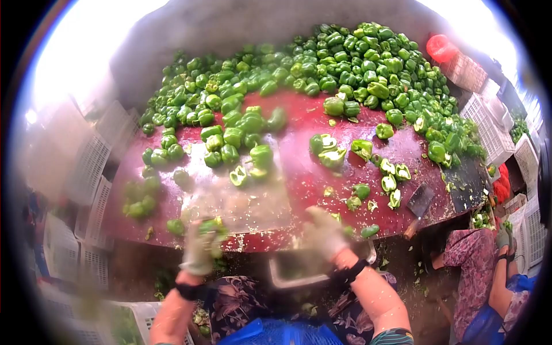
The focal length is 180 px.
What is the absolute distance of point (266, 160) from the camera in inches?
23.60

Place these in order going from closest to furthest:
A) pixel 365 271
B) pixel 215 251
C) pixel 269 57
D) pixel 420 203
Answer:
pixel 365 271, pixel 215 251, pixel 420 203, pixel 269 57

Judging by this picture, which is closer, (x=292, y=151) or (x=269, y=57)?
(x=292, y=151)

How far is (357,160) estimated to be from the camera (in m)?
0.652

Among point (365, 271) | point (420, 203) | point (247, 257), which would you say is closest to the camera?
point (365, 271)

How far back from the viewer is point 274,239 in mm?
535

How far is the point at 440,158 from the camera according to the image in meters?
0.551

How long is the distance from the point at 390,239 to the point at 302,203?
580 millimetres

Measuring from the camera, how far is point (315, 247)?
0.372 m

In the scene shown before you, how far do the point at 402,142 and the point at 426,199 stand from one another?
284mm

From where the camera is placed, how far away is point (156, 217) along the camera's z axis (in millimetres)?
590

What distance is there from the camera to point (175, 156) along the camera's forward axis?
676mm

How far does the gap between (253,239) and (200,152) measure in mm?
450

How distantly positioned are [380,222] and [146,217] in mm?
914

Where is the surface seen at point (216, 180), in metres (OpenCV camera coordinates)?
(-0.246, -0.014, 0.638)

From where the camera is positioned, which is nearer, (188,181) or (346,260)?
(346,260)

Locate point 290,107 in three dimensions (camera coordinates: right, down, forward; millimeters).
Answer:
(41, -367, 797)

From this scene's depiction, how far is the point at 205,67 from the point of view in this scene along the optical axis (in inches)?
35.59

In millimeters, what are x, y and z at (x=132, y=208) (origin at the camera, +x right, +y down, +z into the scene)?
(-681, 108, 590)

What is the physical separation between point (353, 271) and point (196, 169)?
652mm

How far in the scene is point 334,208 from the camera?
1.820 ft

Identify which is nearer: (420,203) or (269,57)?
(420,203)

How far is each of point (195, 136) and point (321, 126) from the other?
1.940 feet
